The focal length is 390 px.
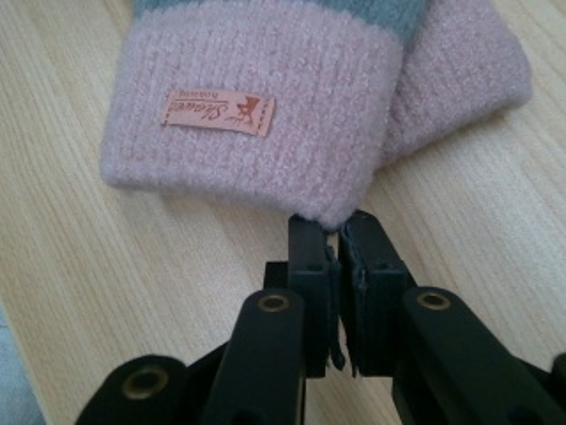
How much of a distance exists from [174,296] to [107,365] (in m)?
0.03

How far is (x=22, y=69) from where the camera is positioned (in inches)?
5.70

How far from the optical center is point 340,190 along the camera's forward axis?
0.329ft

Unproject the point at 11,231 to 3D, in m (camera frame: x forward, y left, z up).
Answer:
(0.136, 0.094, -0.006)

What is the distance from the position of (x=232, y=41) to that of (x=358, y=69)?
3.7 cm

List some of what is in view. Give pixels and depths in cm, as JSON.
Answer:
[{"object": "small pink label", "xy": [218, 110], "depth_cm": 10.8}]

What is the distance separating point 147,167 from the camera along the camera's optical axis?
4.29 inches

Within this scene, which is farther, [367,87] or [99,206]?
[99,206]

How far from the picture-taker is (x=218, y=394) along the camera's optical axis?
0.05 m

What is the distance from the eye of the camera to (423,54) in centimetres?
11.7

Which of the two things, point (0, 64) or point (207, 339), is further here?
point (0, 64)

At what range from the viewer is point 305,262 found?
78 millimetres

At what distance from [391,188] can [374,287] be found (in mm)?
55

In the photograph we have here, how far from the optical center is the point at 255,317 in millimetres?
65

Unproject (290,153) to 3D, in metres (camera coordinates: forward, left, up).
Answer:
(0.105, -0.002, 0.016)

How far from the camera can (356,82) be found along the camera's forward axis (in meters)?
0.10

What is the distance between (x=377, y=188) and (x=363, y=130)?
2.3 cm
